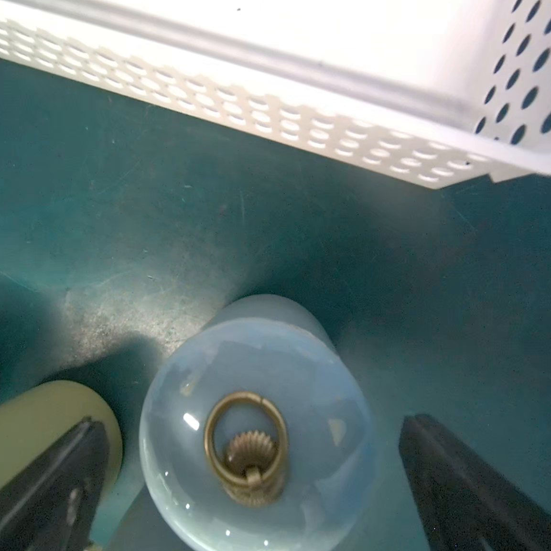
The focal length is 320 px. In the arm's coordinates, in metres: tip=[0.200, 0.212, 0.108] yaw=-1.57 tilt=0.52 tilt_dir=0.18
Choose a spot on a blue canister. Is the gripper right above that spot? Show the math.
Blue canister: pixel (251, 365)
Where the gripper would land: (250, 441)
Gap right in the image: about -0.001 m
Gap up in the image: about 0.020 m
Image right, in the arm's axes = (cos(yaw), sin(yaw)) = (cos(-1.57), sin(-1.57)) = (0.001, -1.000)
Image up, in the arm's axes = (-sin(yaw), cos(yaw)) = (1.000, 0.001)
Move = gap right * image right + gap up * image up = -0.001 * (0.001, -1.000) + 0.020 * (1.000, 0.001) = (0.020, 0.001) m
New position = tip + move = (0.200, 0.212) + (0.020, 0.001) = (0.220, 0.213) m
Distance to move = sqrt(0.020^2 + 0.001^2) = 0.02002 m
Lined up (within 0.02 m)? 0.02002 >= 0.02, so no
